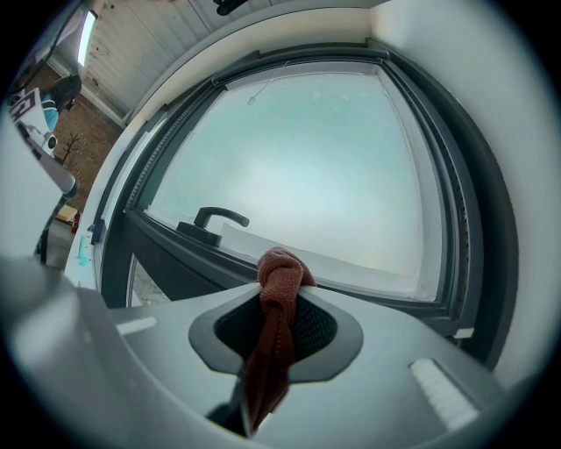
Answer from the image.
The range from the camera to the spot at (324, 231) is 196 millimeters.
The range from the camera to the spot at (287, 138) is 276 millimeters.
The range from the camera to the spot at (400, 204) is 174 millimeters.
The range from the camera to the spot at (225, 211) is 201 millimeters.
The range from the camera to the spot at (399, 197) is 177 millimeters.
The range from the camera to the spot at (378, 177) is 196 millimeters.
